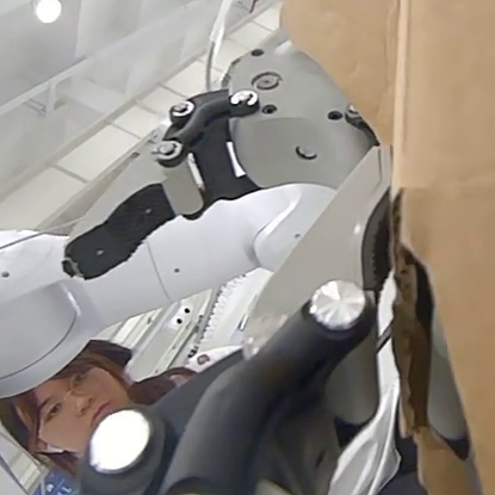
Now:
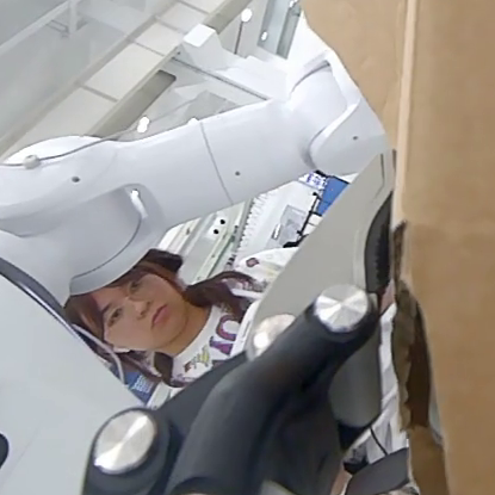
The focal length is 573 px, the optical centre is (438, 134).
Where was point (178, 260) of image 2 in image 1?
[127, 353]
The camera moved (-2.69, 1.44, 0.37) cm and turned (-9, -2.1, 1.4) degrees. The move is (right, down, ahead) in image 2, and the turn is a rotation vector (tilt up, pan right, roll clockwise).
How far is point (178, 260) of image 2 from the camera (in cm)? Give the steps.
Same point in image 1: (127, 353)
Lens distortion: too large to triangulate
Depth ≈ 103.1 cm
